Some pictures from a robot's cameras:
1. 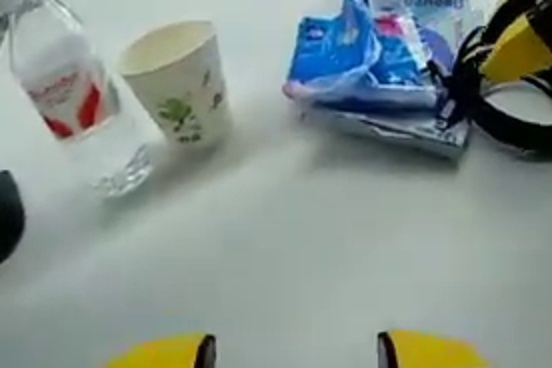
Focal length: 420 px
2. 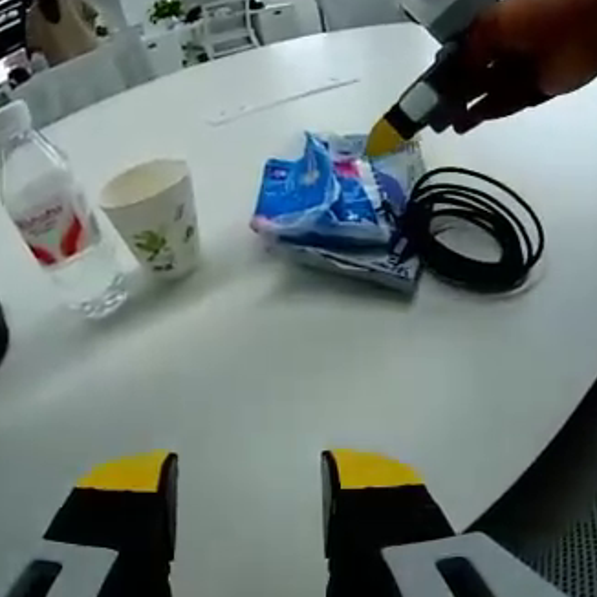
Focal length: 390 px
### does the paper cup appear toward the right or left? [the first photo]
left

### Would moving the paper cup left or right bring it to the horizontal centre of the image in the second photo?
right

